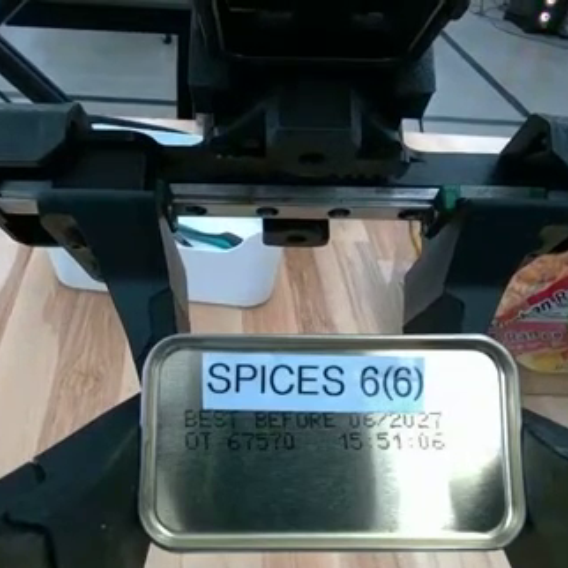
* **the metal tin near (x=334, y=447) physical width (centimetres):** 3.2
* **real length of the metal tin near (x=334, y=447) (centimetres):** 5.7
